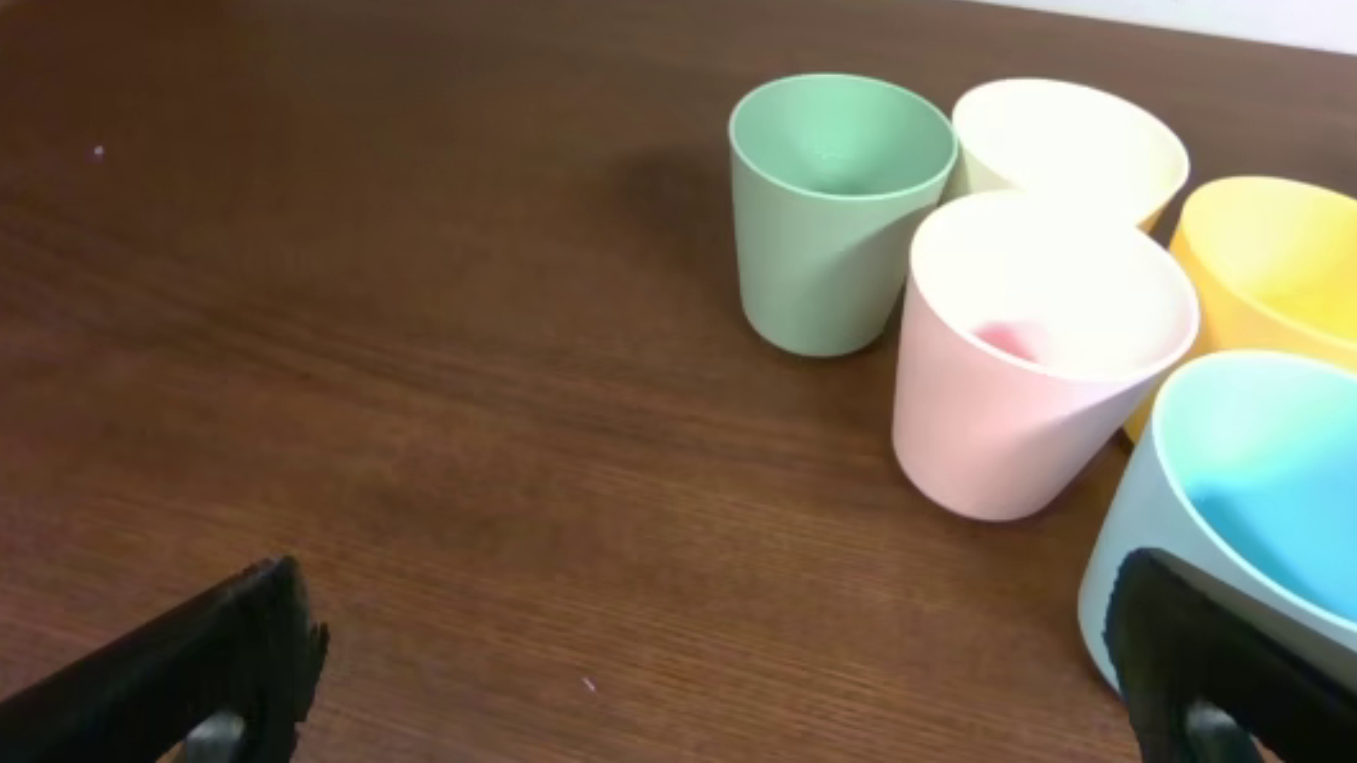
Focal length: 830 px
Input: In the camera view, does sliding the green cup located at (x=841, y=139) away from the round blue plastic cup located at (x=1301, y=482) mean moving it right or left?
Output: left
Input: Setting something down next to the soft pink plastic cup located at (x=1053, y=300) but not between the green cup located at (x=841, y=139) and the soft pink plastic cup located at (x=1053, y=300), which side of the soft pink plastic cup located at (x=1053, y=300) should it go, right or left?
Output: right
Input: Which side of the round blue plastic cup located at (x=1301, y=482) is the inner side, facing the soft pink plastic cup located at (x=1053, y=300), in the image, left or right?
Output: left
